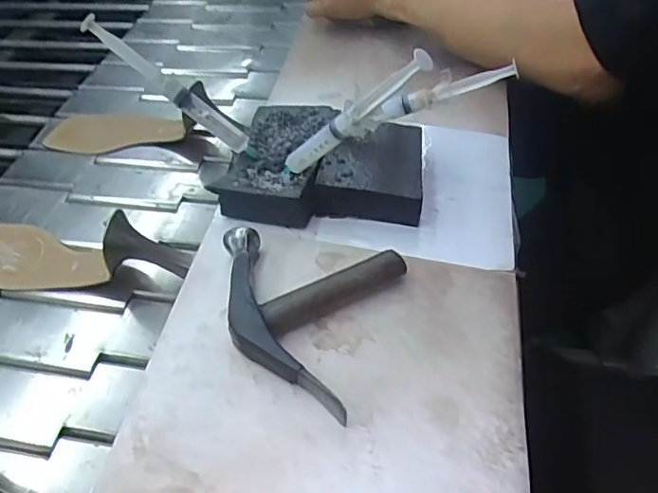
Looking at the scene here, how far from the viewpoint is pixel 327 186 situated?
455mm

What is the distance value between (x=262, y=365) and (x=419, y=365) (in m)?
0.106

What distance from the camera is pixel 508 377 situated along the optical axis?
14.61 inches

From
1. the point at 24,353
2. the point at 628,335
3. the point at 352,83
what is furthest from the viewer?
the point at 628,335

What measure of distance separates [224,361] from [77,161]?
1.252ft

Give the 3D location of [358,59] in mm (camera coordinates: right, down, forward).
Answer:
(36, -227, 686)

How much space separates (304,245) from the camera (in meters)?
0.459

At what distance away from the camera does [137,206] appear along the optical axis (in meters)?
0.590

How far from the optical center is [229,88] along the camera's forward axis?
773 mm

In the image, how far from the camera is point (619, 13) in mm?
491

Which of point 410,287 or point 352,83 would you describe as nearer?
point 410,287

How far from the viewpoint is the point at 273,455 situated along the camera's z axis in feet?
1.132

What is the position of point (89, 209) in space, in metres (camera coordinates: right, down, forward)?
(-0.250, -0.039, 0.592)

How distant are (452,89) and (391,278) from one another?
0.523 ft

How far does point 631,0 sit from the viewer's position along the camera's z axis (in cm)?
47.6

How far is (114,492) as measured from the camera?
0.336 metres

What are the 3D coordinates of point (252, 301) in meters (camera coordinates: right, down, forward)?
(-0.053, 0.038, 0.395)

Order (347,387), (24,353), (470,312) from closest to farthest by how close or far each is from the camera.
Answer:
(347,387) → (470,312) → (24,353)

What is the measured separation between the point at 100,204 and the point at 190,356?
0.273 meters

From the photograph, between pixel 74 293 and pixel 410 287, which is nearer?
pixel 410 287

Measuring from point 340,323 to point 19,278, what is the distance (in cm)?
32.2

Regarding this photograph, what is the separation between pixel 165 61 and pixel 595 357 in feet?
3.066

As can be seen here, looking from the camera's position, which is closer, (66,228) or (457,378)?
(457,378)
